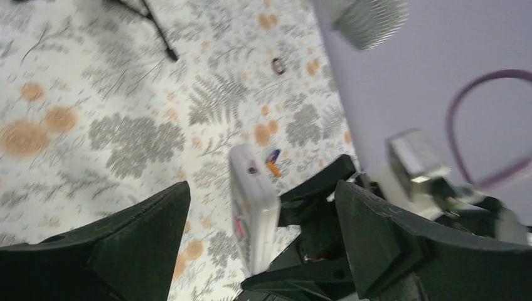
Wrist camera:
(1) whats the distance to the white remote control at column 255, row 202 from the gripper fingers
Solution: 0.009 m
